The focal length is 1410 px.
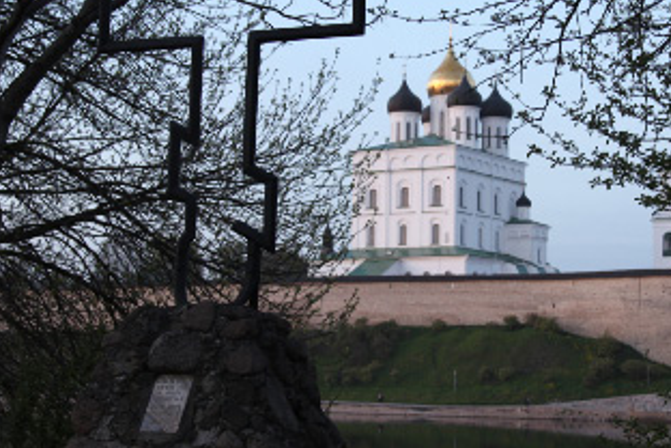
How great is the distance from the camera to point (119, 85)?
11.2m

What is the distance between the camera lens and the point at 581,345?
59743 mm

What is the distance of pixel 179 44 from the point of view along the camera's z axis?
275 inches

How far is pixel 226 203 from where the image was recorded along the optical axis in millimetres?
11395

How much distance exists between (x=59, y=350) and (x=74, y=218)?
128cm

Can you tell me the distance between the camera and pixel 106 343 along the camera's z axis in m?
6.08

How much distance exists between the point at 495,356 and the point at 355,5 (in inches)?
2102

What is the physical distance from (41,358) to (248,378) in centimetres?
425

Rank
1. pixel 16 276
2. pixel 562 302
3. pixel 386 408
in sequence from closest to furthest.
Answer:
1. pixel 16 276
2. pixel 386 408
3. pixel 562 302

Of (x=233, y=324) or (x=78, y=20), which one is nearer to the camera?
(x=233, y=324)

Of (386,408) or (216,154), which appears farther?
(386,408)

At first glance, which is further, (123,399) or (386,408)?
(386,408)

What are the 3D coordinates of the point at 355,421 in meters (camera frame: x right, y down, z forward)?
(0.69, 6.54, 47.14)

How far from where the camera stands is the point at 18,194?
11.1 m

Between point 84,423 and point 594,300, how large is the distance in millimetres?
58002

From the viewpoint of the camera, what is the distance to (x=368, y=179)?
44.7 ft

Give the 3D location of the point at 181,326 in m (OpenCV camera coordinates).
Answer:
(-0.64, 0.42, 5.90)

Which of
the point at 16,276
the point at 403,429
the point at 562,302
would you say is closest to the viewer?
the point at 16,276

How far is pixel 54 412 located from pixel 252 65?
246cm

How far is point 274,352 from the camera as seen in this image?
19.3ft

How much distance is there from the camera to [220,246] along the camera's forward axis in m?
11.3

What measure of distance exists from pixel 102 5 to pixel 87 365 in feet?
6.65

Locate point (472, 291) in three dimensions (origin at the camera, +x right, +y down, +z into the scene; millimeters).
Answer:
(6322, 3134, 65177)
